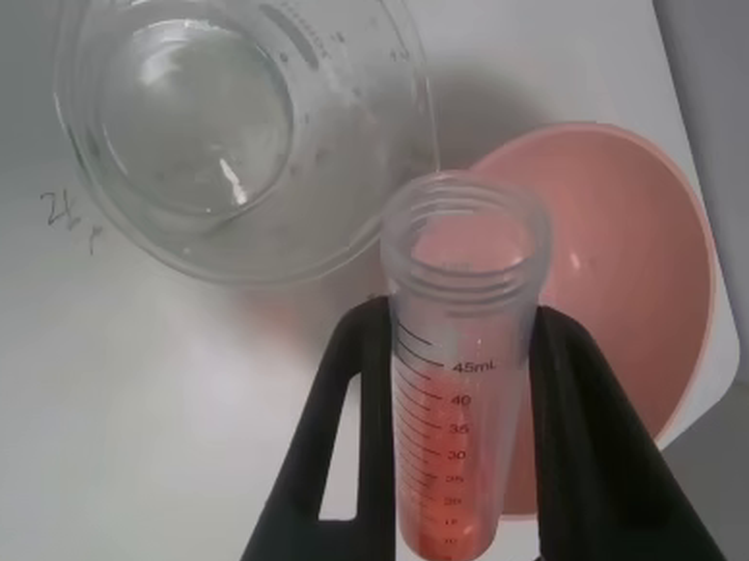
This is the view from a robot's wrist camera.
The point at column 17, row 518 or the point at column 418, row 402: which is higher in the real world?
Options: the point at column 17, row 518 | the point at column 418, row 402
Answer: the point at column 418, row 402
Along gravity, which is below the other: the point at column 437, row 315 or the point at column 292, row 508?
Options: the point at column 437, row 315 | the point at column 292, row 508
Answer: the point at column 437, row 315
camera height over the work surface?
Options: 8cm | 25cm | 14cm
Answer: 25cm
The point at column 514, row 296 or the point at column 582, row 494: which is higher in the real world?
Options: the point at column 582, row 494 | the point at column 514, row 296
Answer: the point at column 582, row 494
